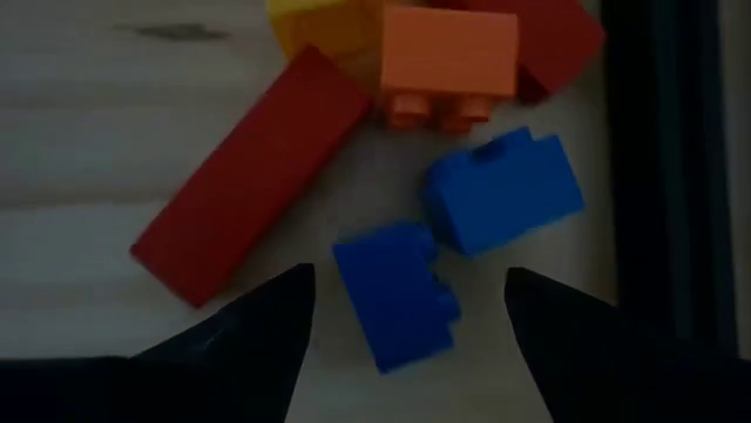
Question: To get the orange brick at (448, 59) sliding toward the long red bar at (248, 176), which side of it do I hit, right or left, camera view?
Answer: right

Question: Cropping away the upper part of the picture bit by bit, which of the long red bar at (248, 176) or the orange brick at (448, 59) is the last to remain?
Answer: the long red bar

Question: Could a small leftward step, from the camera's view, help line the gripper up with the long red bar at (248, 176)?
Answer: yes

